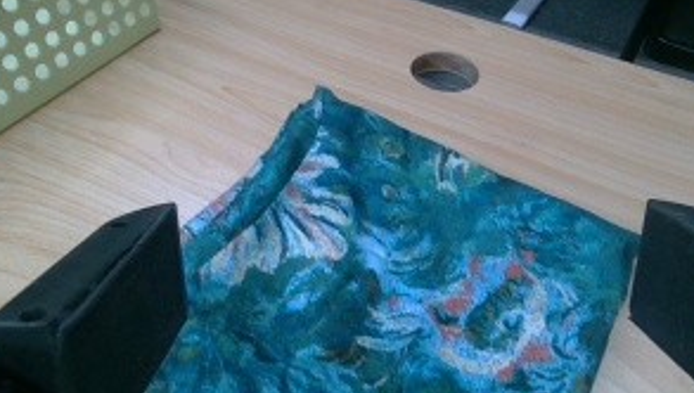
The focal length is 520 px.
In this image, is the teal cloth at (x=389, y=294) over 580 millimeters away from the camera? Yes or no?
No.
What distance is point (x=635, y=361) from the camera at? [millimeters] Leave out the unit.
230
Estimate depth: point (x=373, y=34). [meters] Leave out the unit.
0.402
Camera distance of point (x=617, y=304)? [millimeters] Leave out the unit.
222
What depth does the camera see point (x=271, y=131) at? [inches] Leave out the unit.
12.8
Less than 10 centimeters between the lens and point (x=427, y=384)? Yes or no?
No.
